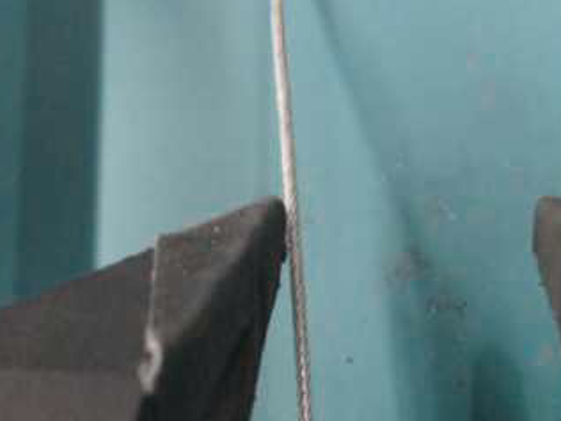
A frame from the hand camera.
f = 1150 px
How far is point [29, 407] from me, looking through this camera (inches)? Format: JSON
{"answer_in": 3.2}

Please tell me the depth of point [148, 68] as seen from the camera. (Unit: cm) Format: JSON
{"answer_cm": 20.8}

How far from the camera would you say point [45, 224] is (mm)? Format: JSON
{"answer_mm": 204}

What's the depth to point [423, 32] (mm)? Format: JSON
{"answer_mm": 203}

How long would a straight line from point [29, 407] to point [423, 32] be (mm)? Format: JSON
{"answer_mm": 138}

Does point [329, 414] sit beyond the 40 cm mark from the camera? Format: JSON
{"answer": false}

